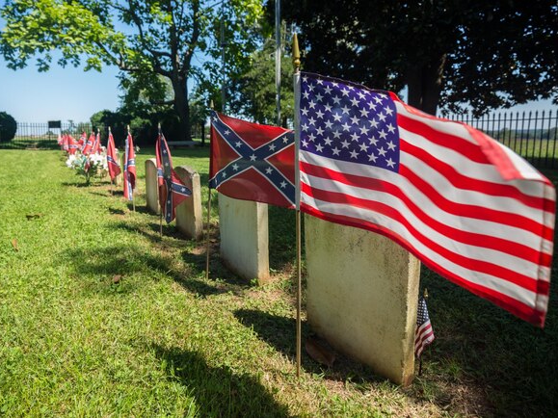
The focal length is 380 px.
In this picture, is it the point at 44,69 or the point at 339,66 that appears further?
the point at 44,69

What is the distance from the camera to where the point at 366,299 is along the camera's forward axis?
2874 mm

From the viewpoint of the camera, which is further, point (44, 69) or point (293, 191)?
point (44, 69)

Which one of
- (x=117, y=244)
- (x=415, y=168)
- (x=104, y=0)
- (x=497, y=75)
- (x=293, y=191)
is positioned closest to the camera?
(x=415, y=168)

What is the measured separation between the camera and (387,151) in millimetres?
2200

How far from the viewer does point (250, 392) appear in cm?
257

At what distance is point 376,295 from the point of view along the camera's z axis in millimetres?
2792

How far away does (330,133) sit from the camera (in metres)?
2.42

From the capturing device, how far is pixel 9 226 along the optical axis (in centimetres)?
609

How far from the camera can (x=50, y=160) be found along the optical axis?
17757 mm

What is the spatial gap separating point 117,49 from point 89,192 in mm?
16118

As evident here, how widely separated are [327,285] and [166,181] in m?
3.58

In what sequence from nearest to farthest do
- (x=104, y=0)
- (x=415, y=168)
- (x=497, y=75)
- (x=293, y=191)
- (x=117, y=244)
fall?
(x=415, y=168), (x=293, y=191), (x=117, y=244), (x=497, y=75), (x=104, y=0)

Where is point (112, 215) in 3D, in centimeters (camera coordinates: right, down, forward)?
(-322, 12, 740)

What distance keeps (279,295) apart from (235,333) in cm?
98

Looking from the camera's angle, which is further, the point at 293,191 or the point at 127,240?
the point at 127,240

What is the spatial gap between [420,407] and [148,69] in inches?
1027

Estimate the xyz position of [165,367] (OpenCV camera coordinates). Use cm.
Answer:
(-83, 115, 279)

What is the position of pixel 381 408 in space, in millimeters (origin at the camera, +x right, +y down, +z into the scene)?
(662, 1296, 2493)

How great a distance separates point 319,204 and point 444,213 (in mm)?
796

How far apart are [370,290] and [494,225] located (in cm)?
123

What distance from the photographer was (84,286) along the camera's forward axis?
4051mm

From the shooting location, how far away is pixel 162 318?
3.51 metres
